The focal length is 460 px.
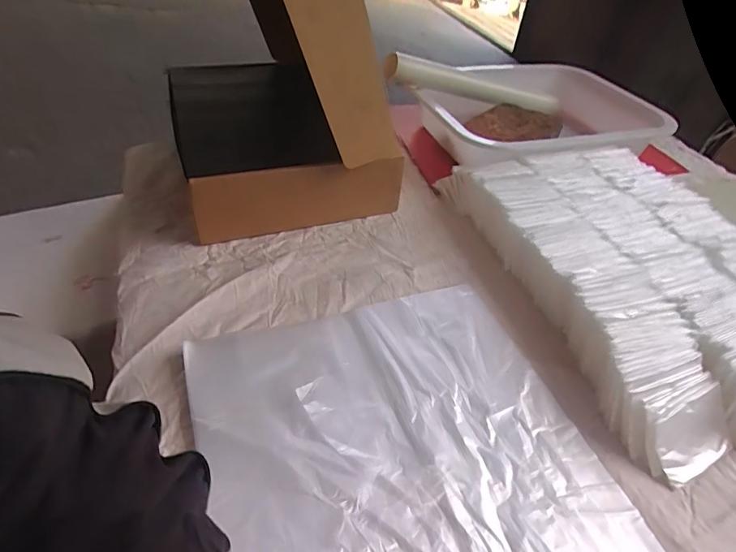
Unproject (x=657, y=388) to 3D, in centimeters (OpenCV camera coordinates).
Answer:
(24.5, 9.5, 39.0)

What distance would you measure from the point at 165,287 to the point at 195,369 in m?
0.126

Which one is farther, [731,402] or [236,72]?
[236,72]

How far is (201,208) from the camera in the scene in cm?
54.0

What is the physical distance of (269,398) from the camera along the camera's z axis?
0.393m

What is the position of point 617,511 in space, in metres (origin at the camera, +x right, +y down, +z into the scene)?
(0.190, 0.179, 0.353)

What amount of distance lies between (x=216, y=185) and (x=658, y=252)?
489mm

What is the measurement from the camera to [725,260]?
0.501 m

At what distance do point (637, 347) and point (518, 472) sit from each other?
15.5cm

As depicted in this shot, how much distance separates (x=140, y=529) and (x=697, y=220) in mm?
625

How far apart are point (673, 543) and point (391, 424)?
22.6 cm

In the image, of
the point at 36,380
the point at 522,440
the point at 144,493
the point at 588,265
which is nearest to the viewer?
the point at 36,380

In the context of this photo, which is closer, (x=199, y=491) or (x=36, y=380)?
(x=36, y=380)

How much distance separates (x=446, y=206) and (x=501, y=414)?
32.3 centimetres

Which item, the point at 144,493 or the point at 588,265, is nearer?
the point at 144,493

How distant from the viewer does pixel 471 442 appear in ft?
1.260

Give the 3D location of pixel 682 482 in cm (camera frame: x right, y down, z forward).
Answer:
(26.1, 17.2, 38.4)

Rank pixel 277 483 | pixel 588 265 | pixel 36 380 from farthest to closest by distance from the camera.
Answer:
pixel 588 265 > pixel 277 483 > pixel 36 380

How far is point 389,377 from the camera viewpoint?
1.378 feet

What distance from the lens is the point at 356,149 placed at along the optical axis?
20.59 inches

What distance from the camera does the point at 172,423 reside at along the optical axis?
1.260ft

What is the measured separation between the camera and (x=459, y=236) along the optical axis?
0.586m

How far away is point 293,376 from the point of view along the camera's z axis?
0.412m
